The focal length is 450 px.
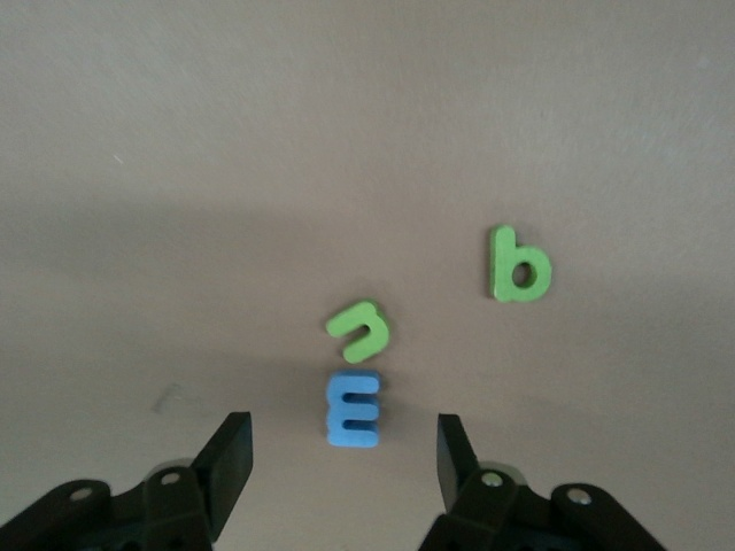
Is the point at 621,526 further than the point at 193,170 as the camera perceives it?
No

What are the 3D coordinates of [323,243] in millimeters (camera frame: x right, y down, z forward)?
(-21, -16, 196)

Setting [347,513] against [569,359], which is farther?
[347,513]

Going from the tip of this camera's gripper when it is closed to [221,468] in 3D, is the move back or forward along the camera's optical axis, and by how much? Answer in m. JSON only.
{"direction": "back", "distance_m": 0.039}

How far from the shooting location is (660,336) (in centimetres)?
19.7

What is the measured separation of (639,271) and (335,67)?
15.5 cm

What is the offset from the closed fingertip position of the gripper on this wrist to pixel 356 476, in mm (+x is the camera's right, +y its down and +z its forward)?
(3, 35, 54)

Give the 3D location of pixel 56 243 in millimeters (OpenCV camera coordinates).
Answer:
(-144, -17, 202)

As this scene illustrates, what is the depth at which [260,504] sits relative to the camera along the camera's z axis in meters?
0.224

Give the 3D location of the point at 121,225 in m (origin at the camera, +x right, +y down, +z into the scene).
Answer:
(-0.112, -0.025, 0.198)

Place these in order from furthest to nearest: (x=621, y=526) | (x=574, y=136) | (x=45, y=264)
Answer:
(x=45, y=264)
(x=574, y=136)
(x=621, y=526)

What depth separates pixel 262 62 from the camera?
18.1cm

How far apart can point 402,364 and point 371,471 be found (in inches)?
2.28

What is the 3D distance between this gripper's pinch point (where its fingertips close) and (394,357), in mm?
53

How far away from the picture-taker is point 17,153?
194 mm

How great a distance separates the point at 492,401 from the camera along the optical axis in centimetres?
20.7

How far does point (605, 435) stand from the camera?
208 millimetres

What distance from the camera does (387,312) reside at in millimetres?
201

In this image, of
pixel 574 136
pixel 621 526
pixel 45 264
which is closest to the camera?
pixel 621 526

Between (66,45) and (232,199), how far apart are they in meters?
0.091

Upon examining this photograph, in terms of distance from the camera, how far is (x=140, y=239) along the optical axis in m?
0.199

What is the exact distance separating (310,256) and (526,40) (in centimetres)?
12.4

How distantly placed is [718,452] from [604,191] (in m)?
0.137

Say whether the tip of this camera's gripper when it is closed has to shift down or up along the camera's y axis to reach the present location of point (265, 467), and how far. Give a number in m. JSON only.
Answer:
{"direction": "down", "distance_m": 0.031}

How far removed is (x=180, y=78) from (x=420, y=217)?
11.6 centimetres

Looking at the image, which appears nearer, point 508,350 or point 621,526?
point 621,526

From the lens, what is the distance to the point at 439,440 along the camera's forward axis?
14.9 cm
